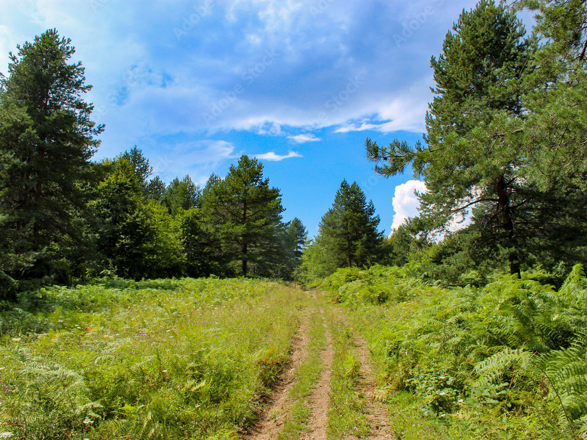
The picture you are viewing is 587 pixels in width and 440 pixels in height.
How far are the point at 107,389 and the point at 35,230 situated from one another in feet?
51.3

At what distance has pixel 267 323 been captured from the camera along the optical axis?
839cm

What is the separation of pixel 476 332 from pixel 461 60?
40.6ft

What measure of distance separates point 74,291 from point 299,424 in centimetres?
1017

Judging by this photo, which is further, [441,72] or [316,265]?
[316,265]

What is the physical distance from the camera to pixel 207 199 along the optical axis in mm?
29409

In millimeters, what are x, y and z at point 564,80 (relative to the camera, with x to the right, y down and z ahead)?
(5470, -2835, 6353)

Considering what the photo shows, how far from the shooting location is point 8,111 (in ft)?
33.0

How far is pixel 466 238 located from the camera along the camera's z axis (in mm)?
12434

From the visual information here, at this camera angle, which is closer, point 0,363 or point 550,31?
point 0,363

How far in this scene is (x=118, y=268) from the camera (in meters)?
21.6

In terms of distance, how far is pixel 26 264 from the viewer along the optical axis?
11011 millimetres

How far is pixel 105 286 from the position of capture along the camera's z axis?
12.8 metres

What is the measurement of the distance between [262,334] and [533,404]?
5253mm

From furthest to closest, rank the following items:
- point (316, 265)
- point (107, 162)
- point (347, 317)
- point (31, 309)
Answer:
point (316, 265) > point (107, 162) > point (347, 317) > point (31, 309)

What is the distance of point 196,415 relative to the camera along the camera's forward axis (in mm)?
3648

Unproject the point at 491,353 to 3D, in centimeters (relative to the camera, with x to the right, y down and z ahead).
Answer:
(280, 190, 440)

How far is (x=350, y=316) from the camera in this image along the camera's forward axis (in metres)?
10.7

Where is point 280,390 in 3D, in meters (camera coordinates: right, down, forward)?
(-0.23, 2.89, 5.05)

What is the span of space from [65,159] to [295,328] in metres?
15.5

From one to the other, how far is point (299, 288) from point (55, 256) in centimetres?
1706

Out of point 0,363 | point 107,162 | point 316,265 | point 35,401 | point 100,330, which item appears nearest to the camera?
point 35,401
